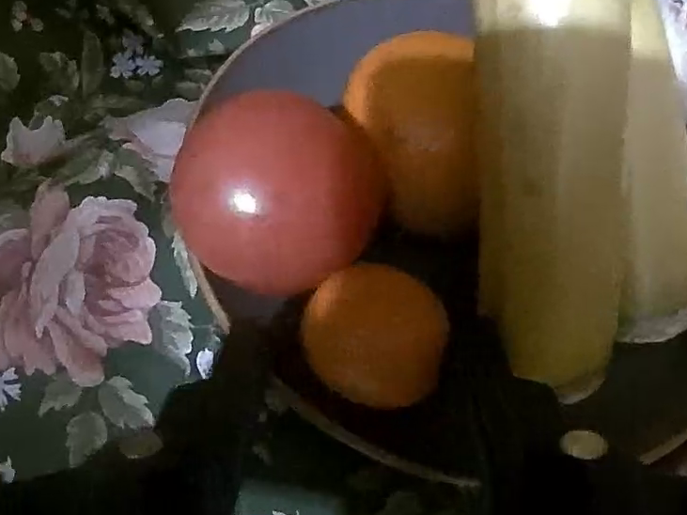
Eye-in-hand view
Q: If the left and right halves of the photo were swapped, would the part of the brown plate located at 657,394 end up in the right half?
A: no
Q: Moving your eyes upward from the bottom of the picture, which do you hit first: the orange located at 370,326 or the red tomato located at 276,186?
A: the orange
